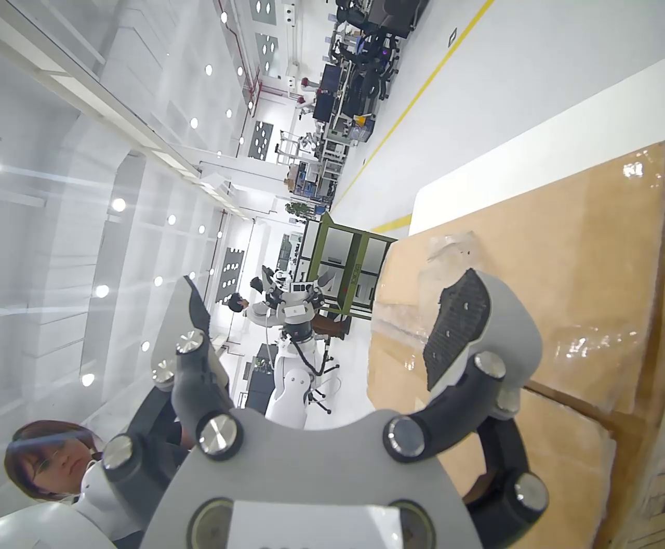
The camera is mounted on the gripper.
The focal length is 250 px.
[request] Which is at less depth: the spot at (55, 221) or the spot at (530, 79)? Tell me briefly.
[reply] The spot at (530, 79) is closest.
[request] How far off is the spot at (187, 341) from the spot at (68, 275)? Measure in centimeters. Tell me briefly.
[reply] 535.7 centimetres
[request] Depth comparison between the spot at (68, 275) and the spot at (187, 341): which is farther? Tell me briefly.
[reply] My answer is the spot at (68, 275).
[request] I want to know how far the spot at (459, 359) is from the camera. Measure in centimeters. Tell me briefly.
[reply] 7.2 centimetres, roughly.
[request] Is the spot at (347, 535) more than 2 centimetres from where the picture was taken?
[reply] yep
[request] Estimate depth: the spot at (520, 201). Measure in centimeters. Tell me briefly.
[reply] That's 15.3 centimetres.
